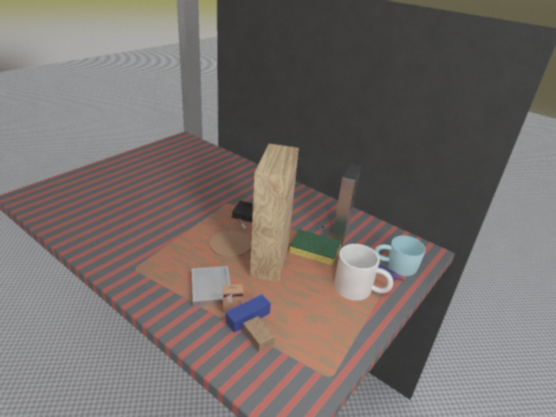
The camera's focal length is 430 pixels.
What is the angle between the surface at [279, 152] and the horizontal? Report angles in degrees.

about 0 deg

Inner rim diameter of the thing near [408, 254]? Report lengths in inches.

about 3 inches

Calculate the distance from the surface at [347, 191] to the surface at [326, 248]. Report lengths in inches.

about 5 inches

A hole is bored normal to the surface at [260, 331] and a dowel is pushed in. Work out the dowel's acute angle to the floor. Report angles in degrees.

about 90 deg

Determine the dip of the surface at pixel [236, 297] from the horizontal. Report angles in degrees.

about 90 deg

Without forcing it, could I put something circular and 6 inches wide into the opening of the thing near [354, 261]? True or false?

false

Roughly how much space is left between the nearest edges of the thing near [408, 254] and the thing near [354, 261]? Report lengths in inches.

about 2 inches

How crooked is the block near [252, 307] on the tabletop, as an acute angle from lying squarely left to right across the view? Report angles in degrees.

about 38 deg

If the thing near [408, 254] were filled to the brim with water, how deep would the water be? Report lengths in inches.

about 2 inches

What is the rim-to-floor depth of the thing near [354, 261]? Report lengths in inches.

about 3 inches

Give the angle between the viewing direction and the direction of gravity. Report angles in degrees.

about 57 deg

